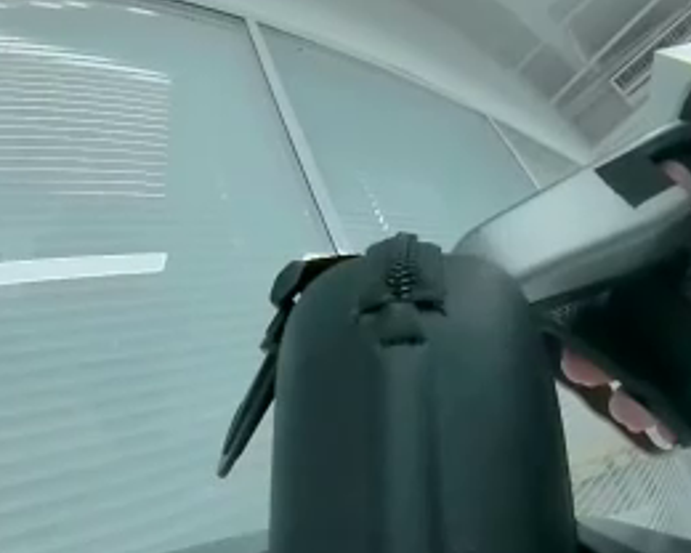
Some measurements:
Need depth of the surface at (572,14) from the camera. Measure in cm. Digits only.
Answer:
232.8
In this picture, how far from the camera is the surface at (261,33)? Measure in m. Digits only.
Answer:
1.017
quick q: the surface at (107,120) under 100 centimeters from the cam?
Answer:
yes
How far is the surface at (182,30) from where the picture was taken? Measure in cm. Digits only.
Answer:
85.9
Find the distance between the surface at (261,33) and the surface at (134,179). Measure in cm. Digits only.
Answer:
66.0
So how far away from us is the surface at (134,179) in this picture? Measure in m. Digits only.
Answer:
0.585
